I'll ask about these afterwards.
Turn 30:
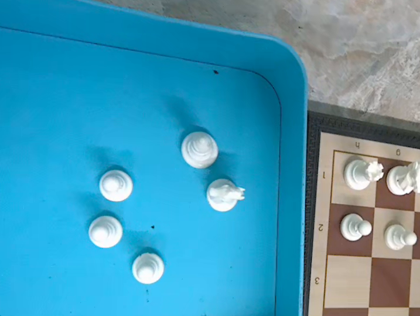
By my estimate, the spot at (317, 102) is 26.1 cm from the camera.
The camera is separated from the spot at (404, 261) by 23.5 cm.
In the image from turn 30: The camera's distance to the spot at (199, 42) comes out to 22.1 cm.
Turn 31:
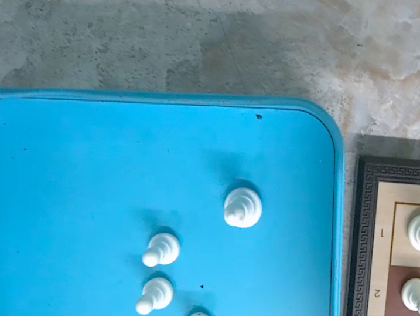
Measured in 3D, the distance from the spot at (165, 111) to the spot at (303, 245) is 9.7 cm.
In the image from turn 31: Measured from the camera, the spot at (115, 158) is 23.3 cm away.
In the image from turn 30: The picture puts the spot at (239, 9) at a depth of 26.3 cm.
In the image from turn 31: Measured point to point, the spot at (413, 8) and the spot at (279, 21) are 7.1 cm apart.
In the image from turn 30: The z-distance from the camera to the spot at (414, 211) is 24.0 cm.
